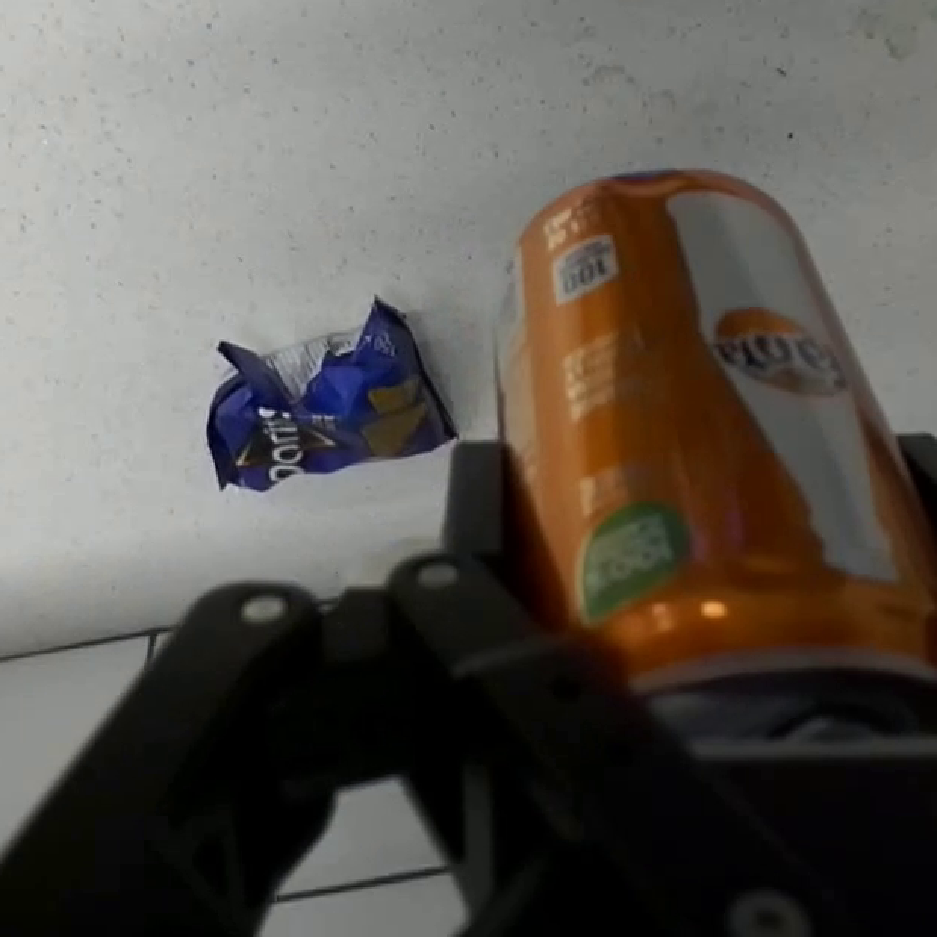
Question: How wide should I open the fingers to get around the can? Reply in plain English.
Answer: Around 50mm, I'd say.

